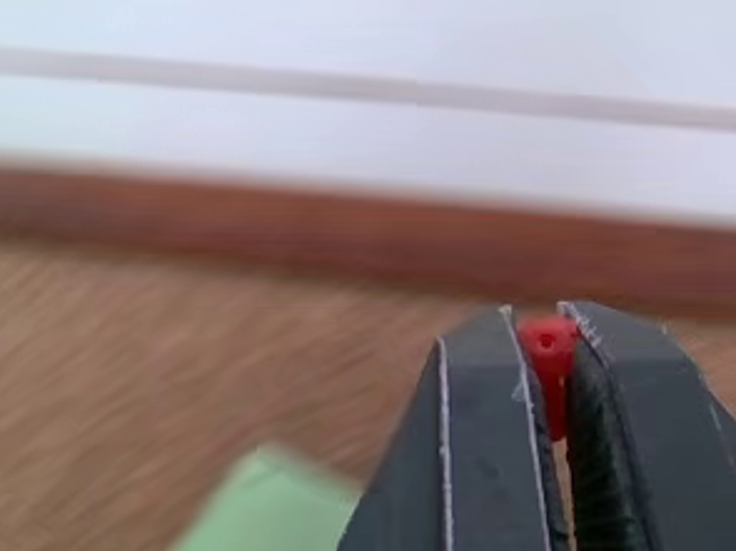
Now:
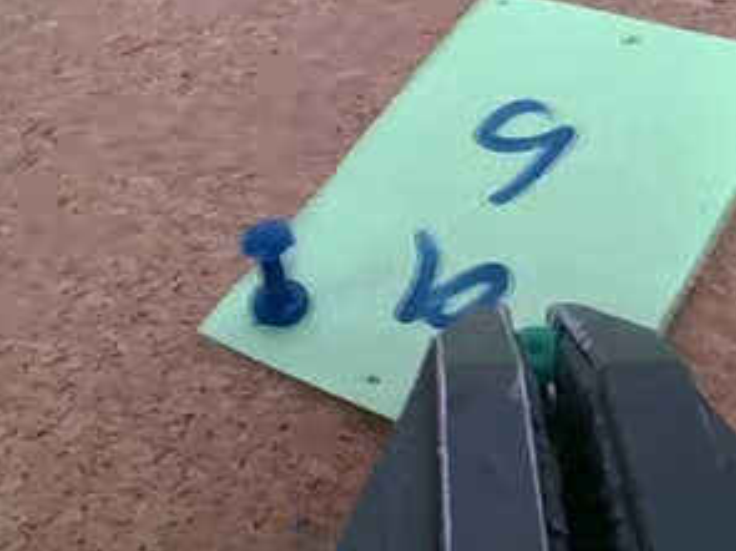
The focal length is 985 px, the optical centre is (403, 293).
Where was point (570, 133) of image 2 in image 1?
out of view
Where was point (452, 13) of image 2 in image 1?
[206, 488]
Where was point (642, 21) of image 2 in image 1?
hidden
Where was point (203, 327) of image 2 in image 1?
out of view
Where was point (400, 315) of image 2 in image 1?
out of view
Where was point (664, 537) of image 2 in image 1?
on the gripper
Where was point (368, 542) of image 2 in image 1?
on the gripper
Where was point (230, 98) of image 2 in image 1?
out of view
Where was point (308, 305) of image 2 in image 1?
out of view
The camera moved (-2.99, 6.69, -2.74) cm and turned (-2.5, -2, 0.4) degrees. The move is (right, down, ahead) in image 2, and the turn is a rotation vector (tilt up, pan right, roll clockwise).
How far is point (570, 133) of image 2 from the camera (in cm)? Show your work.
Same point in image 1: out of view, so can't triangulate
Estimated depth: about 13.9 cm
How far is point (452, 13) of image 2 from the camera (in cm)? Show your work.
Same point in image 1: (206, 488)
Lens distortion: small
Corrected for the turn = (206, 488) rotated by (2.5, 2, -0.4) degrees = (244, 444)
Disparity in y = 444 - 13 = 431 px
Pixels from centre = 444 - 293 = 151 px
Depth = (focal length * move down - pixels from centre * move ahead) / disparity = (985 * 6.69 - 151 * (-2.74)) / 431 = (6589.65 - (-413.74)) / 431 = 7003.39 / 431 = 16.2 cm
